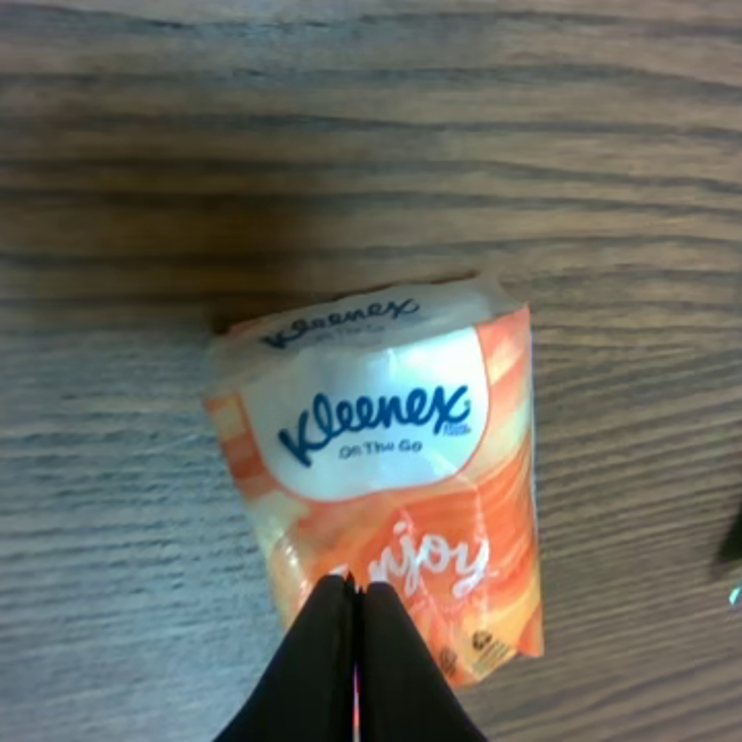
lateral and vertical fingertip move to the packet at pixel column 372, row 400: right 0cm, up 3cm
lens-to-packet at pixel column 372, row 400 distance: 10cm
